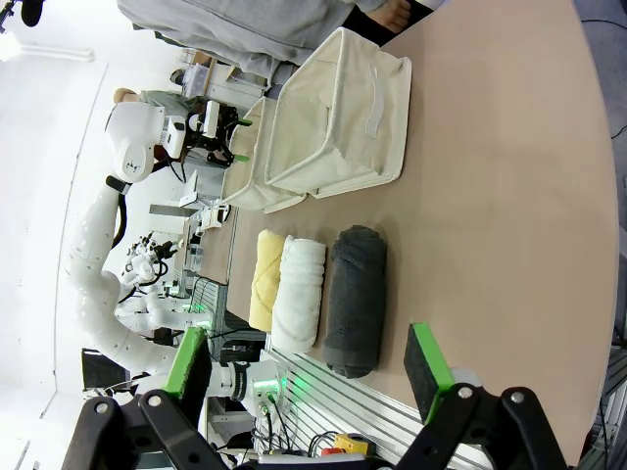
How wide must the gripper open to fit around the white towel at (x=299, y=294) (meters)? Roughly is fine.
0.08 meters
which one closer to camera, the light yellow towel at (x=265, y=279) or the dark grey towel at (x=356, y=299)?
the dark grey towel
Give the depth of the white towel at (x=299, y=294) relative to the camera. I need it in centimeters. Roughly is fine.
63 centimeters
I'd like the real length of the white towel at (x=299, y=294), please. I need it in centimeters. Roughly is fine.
21 centimeters
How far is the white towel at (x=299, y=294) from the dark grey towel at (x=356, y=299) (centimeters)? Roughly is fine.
18 centimeters
